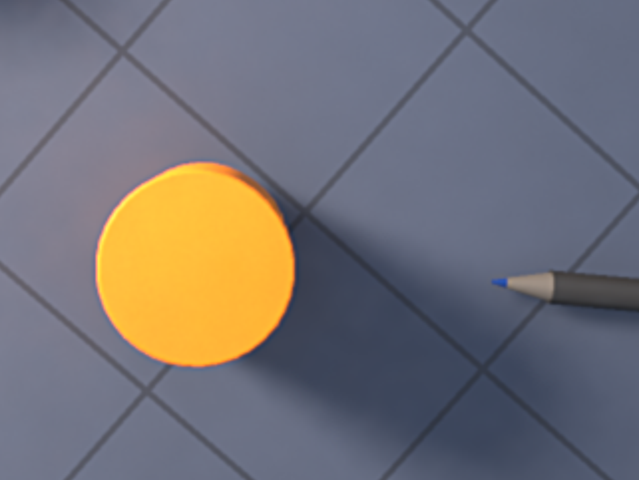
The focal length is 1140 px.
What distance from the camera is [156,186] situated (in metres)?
0.215

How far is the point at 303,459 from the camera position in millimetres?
264

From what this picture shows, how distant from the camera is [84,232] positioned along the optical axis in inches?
10.07

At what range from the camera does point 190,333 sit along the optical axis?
21.9cm

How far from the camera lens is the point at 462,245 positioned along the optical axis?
10.29 inches

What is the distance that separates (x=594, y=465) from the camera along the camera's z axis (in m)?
0.268

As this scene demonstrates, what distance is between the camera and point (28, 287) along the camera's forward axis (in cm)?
25.6

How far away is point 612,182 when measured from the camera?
26.2 cm
